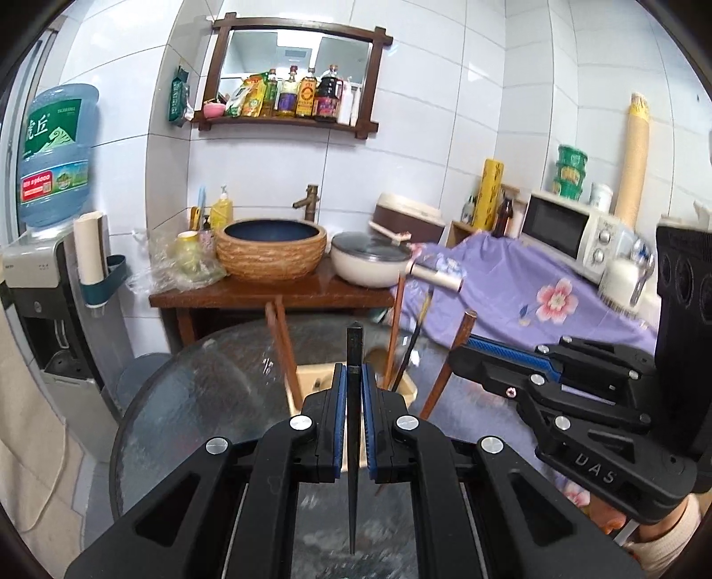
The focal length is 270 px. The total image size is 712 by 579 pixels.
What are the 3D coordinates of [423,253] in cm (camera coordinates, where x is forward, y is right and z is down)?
(99.5, 25.4, -17.4)

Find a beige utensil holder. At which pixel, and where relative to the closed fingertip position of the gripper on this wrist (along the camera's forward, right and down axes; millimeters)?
[311, 382], offset (193, -55, 68)

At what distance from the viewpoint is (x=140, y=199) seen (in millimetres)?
577

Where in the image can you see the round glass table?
(192, 401)

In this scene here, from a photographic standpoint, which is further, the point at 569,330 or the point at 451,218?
the point at 451,218

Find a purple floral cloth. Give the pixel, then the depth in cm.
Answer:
(511, 285), 92.3 cm

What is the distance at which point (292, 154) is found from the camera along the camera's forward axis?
3.298ft

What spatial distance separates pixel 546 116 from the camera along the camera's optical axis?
82.0 centimetres

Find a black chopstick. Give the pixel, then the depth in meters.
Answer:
(354, 348), 0.122 meters

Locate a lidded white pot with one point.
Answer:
(371, 263)

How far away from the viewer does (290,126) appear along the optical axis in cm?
94.3

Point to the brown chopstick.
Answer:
(438, 387)

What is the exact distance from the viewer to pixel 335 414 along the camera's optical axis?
84 millimetres

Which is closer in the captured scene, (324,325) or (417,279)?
(324,325)

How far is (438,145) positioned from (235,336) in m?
1.209

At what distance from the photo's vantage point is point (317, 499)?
295 mm

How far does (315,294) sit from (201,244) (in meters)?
0.463

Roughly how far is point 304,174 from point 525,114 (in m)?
1.150

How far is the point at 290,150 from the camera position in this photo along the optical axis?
996 mm

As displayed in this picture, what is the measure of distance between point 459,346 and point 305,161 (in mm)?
1122

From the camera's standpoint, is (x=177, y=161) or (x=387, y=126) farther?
(x=387, y=126)

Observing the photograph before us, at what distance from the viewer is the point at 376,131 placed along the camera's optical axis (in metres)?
1.008

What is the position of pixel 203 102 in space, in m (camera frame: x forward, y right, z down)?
(0.746, -0.609, -0.787)
